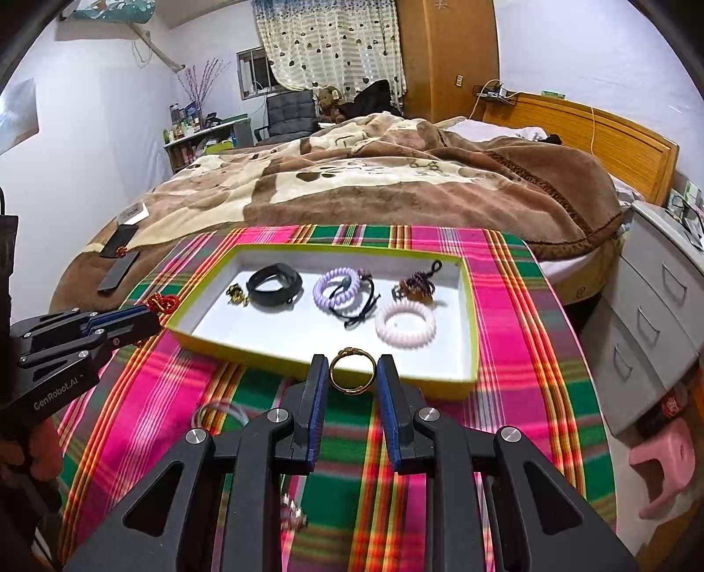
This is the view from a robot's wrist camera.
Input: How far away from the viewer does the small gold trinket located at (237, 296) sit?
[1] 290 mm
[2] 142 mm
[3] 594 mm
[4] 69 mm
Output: 1
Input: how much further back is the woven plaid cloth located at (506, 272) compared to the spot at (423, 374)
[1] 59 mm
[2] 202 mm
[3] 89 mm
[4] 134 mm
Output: 3
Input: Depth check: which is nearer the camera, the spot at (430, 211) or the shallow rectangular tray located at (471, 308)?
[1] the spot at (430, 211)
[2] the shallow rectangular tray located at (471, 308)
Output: 2
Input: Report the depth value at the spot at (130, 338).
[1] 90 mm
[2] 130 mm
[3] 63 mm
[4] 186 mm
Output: 2
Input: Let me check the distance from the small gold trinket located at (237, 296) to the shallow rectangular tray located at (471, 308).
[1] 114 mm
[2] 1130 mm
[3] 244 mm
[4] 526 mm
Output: 3
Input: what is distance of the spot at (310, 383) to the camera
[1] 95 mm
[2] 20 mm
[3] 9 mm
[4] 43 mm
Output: 1
